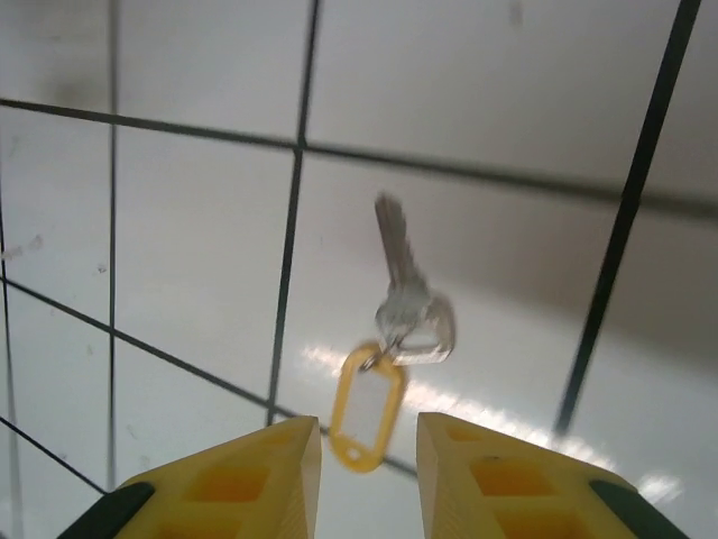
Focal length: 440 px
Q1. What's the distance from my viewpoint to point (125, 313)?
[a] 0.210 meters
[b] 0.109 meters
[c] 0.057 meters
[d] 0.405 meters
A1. [a] 0.210 meters

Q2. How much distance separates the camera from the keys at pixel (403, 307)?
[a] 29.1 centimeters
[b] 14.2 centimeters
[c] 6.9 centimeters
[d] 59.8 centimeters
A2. [b] 14.2 centimeters

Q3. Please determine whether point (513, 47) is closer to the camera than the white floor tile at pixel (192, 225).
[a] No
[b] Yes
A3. [b] Yes

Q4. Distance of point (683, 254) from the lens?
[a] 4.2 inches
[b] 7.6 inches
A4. [a] 4.2 inches

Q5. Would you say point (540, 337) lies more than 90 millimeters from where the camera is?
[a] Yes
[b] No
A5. [a] Yes

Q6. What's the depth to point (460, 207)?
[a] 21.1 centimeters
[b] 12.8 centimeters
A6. [b] 12.8 centimeters

